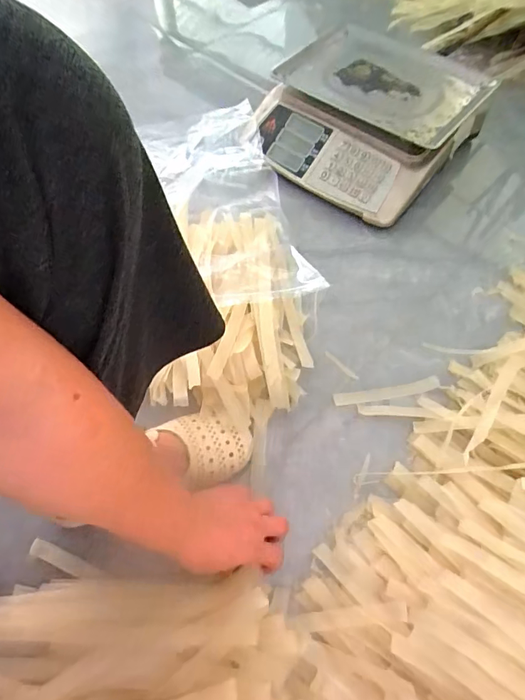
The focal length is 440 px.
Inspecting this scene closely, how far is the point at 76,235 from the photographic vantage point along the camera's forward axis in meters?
0.245

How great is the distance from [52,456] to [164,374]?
0.942 ft

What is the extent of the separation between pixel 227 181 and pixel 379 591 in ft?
2.150

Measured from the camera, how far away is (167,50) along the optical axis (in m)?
1.366

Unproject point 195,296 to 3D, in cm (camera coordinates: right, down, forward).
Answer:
(-6.5, -5.1, 42.0)

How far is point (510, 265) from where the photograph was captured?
693 mm

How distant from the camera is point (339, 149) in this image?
2.477 ft

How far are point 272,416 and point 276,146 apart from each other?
20.39 inches

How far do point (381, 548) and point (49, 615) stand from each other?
1.176 ft

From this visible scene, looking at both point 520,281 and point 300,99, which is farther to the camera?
point 300,99

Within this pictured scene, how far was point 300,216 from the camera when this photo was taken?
762mm

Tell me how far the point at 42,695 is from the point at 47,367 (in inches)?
14.78

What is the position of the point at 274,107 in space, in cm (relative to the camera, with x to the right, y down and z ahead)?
(2.3, -44.7, 80.5)

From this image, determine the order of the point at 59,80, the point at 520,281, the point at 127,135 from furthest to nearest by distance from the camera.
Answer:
1. the point at 520,281
2. the point at 127,135
3. the point at 59,80

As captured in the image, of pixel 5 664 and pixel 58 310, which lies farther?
pixel 5 664

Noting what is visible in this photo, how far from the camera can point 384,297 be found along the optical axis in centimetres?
70.1

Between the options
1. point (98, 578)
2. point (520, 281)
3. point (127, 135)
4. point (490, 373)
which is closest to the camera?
point (127, 135)

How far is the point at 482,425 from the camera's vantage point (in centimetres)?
52.6

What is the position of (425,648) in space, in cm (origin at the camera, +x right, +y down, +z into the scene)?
(15.4, 28.4, 41.5)

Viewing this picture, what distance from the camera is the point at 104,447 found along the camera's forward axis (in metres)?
0.279

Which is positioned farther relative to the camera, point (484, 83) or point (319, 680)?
point (484, 83)

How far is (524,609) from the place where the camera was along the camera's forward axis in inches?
16.24

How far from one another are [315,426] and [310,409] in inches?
0.93
